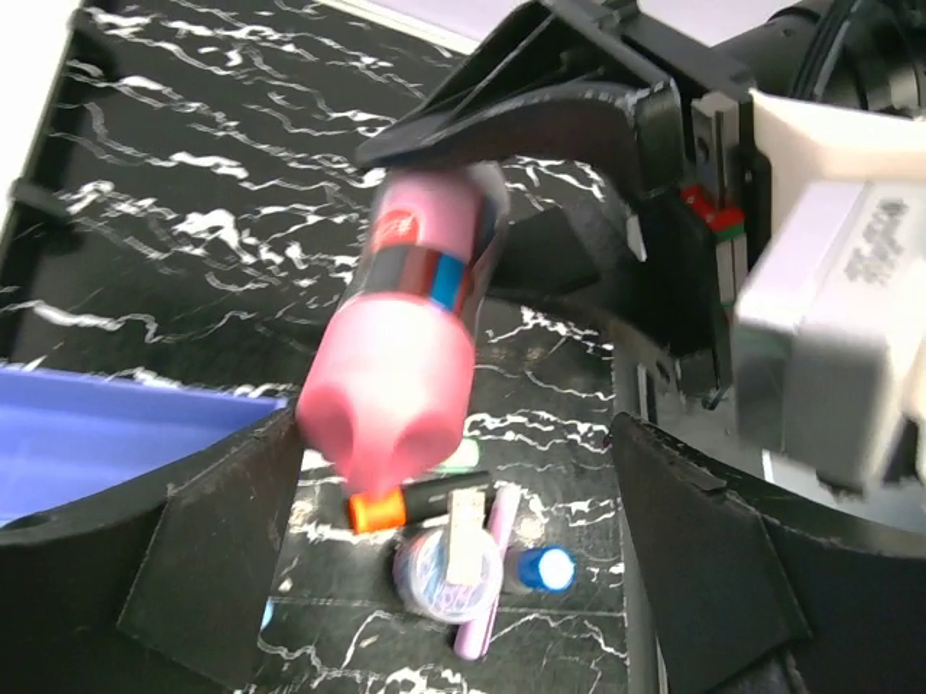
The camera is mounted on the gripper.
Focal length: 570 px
Could you estimate how far the pink marker near (384, 401) is from the fingertips of the gripper? Answer: 1.1 inches
